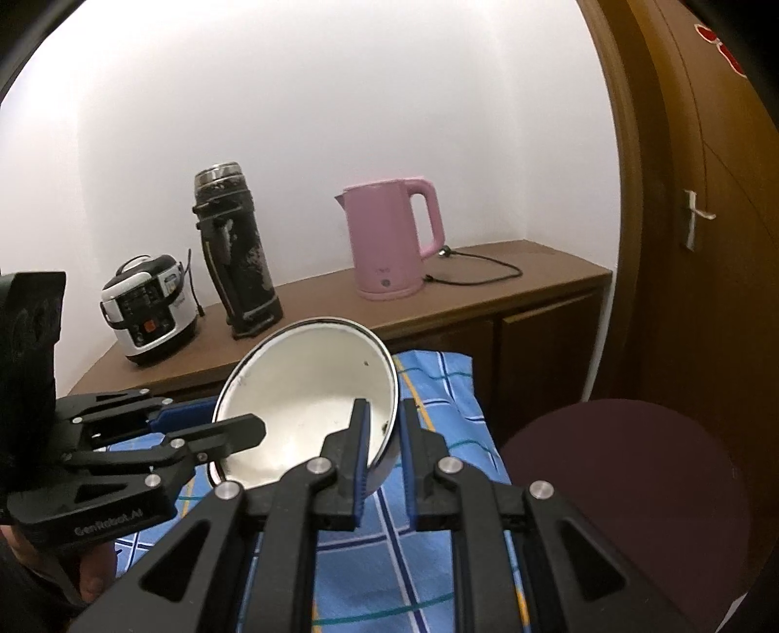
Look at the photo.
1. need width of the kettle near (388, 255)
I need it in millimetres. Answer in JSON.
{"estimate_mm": 187}
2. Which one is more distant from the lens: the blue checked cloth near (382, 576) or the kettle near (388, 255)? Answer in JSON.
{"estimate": "kettle"}
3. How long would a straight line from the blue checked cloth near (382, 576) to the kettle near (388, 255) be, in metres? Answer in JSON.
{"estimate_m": 0.506}
